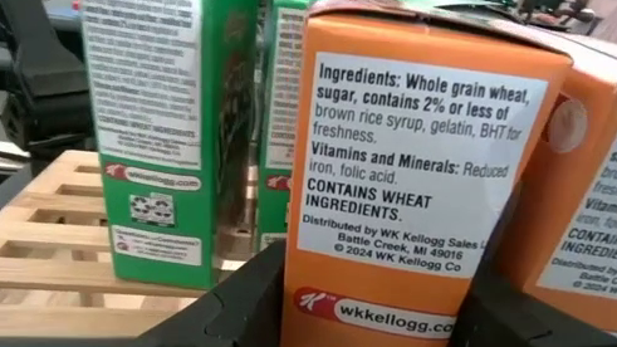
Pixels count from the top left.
Which of the point at (353, 215) and the point at (225, 73) is at the front, depth-wise?
a: the point at (353, 215) b: the point at (225, 73)
-> a: the point at (353, 215)
distance from camera to the point at (605, 146)?
a: 13.8 centimetres b: 6.7 centimetres c: 28.5 centimetres d: 58.5 centimetres
-> b: 6.7 centimetres
I'd like the distance from the camera to the point at (98, 299).
a: 4.0 centimetres b: 2.0 centimetres c: 8.1 centimetres d: 16.5 centimetres
-> d: 16.5 centimetres
What is the depth value of the point at (533, 15)?
a: 619.7 centimetres b: 374.6 centimetres
-> b: 374.6 centimetres
I'd like the distance from the camera to the point at (500, 284).
a: 3.9 centimetres b: 7.6 centimetres
-> b: 7.6 centimetres
15 centimetres: is the point at (318, 185) farther than that from the camera?
a: No b: Yes
-> a: No
Give an estimate of the distance between the point at (533, 15) and the point at (225, 73).
a: 441.5 centimetres b: 223.6 centimetres
-> a: 441.5 centimetres
